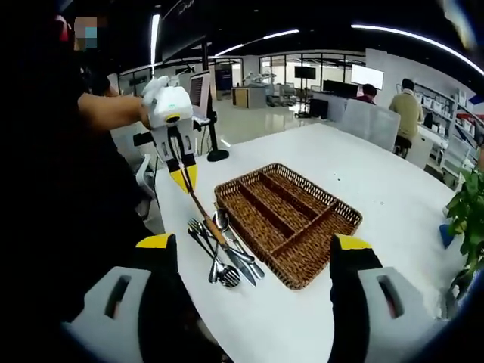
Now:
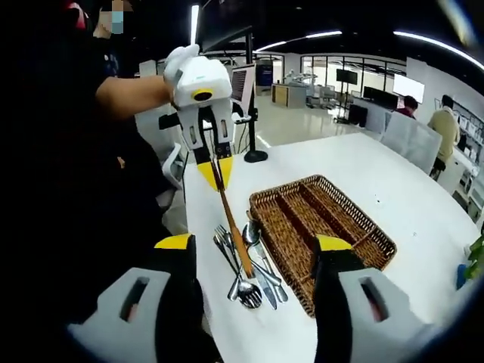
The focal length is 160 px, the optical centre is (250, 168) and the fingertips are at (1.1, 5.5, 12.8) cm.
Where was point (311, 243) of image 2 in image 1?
[276, 222]
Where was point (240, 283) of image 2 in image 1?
[217, 265]
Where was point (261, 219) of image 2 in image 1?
[227, 207]
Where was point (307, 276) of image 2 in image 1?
[276, 249]
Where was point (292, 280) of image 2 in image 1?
[263, 256]
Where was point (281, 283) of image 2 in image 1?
[255, 261]
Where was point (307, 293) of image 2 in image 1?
[281, 266]
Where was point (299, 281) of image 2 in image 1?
[271, 256]
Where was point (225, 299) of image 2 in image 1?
[207, 282]
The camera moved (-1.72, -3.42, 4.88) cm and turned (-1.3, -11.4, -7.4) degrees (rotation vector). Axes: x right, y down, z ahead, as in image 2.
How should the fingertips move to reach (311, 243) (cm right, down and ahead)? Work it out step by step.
Match in image 1: (276, 222)
Lens distortion: too large to triangulate
Depth by eye ~ 32.3 cm
Right of the camera ~ 14.1 cm
Down from the camera ~ 17.3 cm
Offset = (right, down, depth) - fingertips = (14.1, 17.3, 32.3) - (1.1, 5.5, 12.8) = (13.0, 11.8, 19.5) cm
Between the fingers? no
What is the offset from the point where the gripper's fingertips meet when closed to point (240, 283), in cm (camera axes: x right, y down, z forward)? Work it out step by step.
Match in image 1: (217, 265)
Lens distortion: too large to triangulate
Depth by eye ~ 26.0 cm
Right of the camera ~ -1.9 cm
Down from the camera ~ 23.0 cm
Offset = (right, down, depth) - fingertips = (-1.9, 23.0, 26.0) - (1.1, 5.5, 12.8) = (-3.0, 17.5, 13.2) cm
Between the fingers? no
